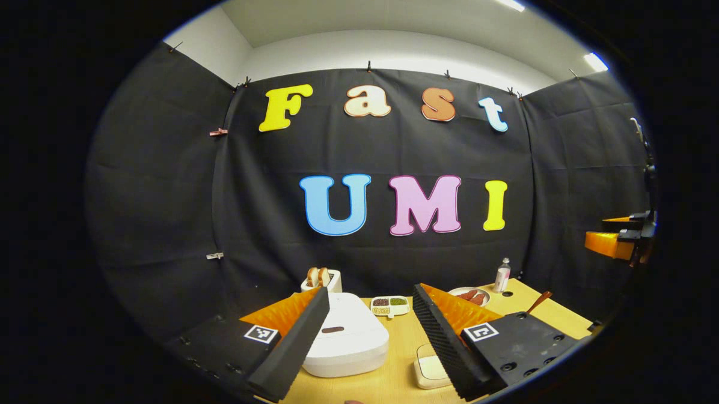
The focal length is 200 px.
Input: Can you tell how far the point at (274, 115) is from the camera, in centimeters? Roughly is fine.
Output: Approximately 86 centimeters.
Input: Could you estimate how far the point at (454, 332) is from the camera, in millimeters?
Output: Approximately 67 millimeters.
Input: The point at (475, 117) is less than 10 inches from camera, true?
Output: No.
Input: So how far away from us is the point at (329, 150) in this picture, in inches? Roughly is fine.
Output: Approximately 34 inches.
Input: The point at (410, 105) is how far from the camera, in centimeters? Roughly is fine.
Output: Approximately 84 centimeters.
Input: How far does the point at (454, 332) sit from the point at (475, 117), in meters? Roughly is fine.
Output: Approximately 1.11 meters.
